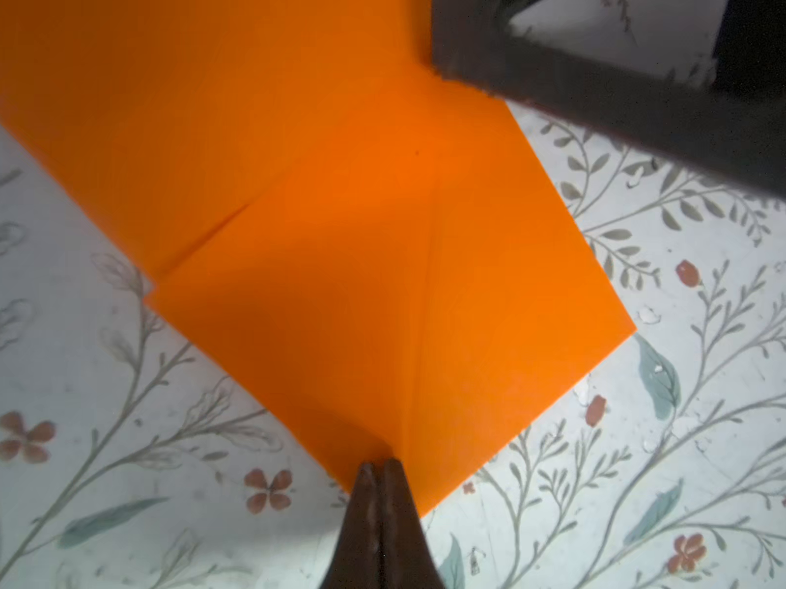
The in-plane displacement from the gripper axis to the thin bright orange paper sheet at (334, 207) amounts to 1.2 cm left and 6.8 cm up.
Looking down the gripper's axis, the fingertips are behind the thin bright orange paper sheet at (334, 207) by 2.4 cm.
